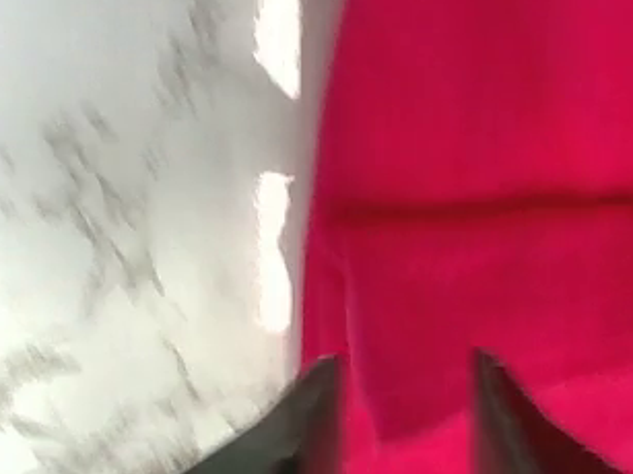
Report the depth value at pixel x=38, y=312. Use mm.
175 millimetres
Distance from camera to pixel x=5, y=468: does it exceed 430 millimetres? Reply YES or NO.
NO
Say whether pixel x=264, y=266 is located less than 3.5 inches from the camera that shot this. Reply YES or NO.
NO
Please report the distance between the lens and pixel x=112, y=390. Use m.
0.190 metres
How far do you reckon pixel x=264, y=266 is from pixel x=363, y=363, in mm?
34 millimetres
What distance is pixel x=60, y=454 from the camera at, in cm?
19.4 centimetres
